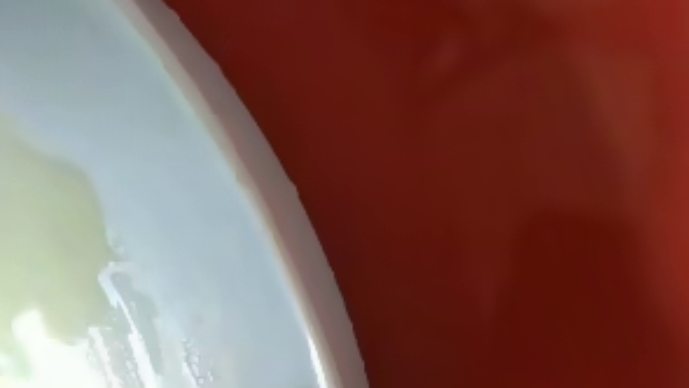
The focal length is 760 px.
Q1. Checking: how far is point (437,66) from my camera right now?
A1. Approximately 0.088 m

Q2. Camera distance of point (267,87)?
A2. Approximately 0.098 m

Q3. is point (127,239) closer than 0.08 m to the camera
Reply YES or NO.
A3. NO

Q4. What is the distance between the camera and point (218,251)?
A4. Approximately 0.101 m

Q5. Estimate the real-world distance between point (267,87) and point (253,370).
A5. Approximately 0.038 m

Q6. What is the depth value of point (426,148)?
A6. Approximately 0.090 m

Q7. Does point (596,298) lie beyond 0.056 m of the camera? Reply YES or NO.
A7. YES

